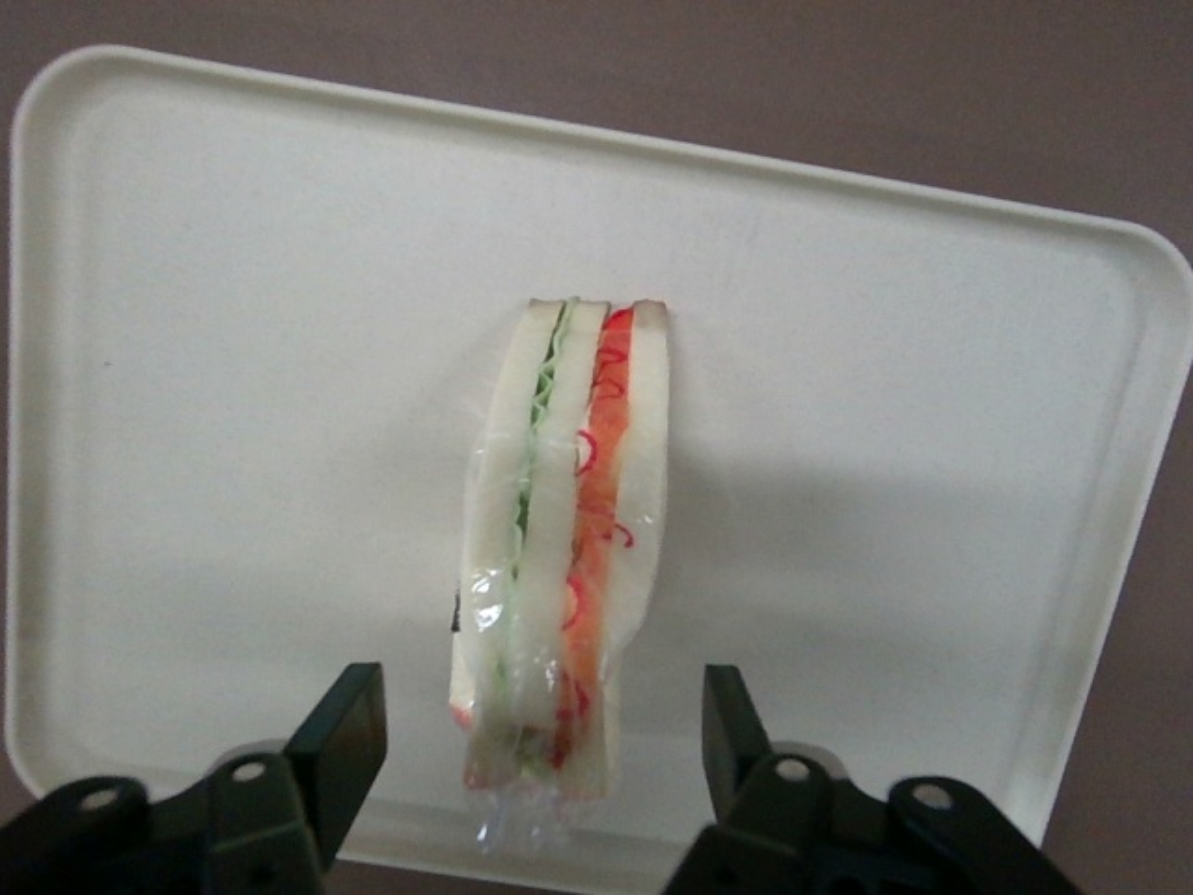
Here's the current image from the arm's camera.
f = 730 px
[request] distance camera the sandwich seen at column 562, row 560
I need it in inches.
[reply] 6.7 inches
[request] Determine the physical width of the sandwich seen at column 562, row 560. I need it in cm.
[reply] 4.7 centimetres
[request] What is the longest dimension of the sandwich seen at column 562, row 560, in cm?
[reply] 14.5 centimetres
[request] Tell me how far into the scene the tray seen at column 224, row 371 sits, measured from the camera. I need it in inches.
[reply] 9.4 inches
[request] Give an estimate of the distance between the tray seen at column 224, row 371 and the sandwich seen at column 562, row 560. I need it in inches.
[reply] 5.7 inches
